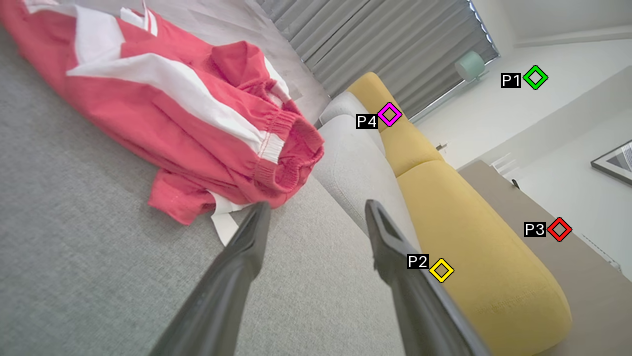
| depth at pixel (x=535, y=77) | 2.1 meters |
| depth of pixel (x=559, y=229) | 1.0 meters |
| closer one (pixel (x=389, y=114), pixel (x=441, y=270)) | Pixel (x=441, y=270) |
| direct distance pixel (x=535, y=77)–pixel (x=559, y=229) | 1.8 meters |
